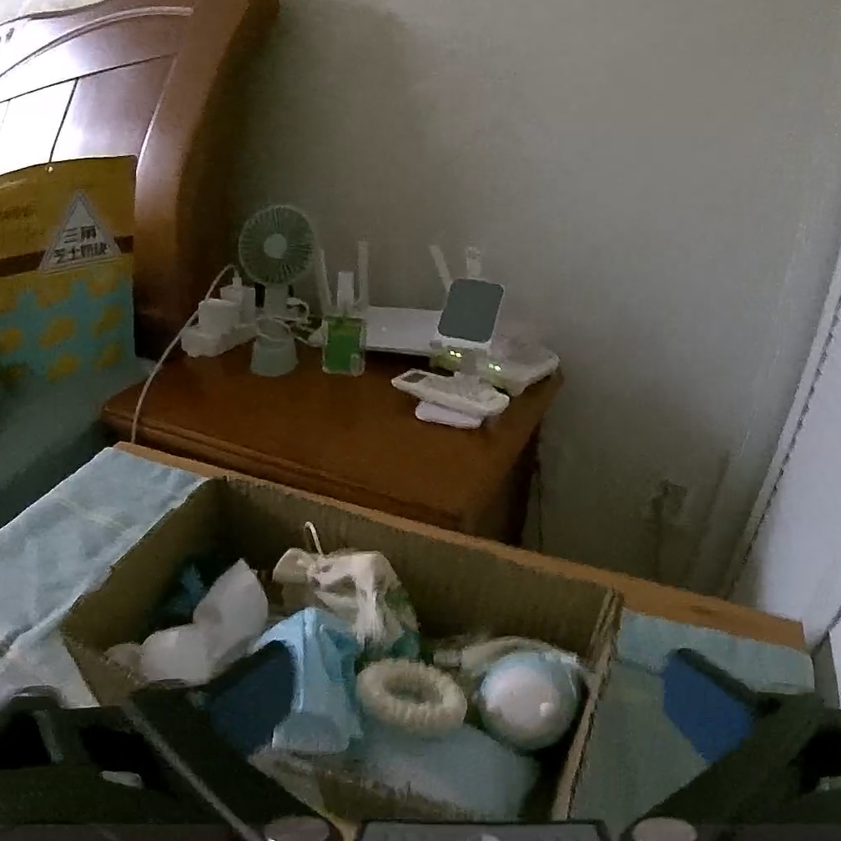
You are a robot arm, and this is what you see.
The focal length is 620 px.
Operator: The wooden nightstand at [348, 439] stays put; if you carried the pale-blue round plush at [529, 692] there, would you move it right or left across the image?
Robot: left
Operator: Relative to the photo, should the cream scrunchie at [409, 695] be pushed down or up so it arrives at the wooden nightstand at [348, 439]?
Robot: up
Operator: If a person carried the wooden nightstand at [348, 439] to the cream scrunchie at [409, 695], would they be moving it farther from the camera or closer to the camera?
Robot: closer
